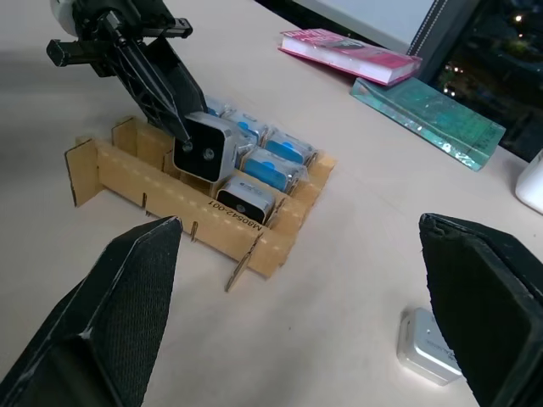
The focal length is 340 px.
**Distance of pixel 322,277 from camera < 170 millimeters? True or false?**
false

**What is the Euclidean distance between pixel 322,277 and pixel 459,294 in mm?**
208 millimeters

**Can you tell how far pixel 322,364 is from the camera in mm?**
225 millimeters

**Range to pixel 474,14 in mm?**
816 millimeters

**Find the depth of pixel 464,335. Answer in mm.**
74 millimeters

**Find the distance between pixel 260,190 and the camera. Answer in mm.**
267 millimeters

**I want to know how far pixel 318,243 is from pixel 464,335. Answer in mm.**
237 millimeters

